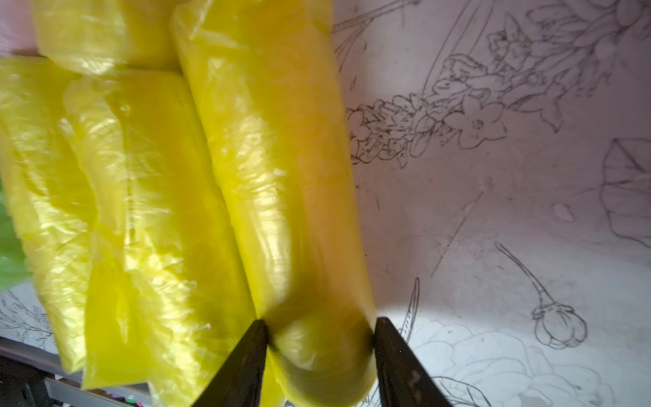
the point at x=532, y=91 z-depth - 91 millimeters
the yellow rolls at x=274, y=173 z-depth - 76 millimeters
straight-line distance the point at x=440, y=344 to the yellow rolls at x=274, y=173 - 116 millimeters
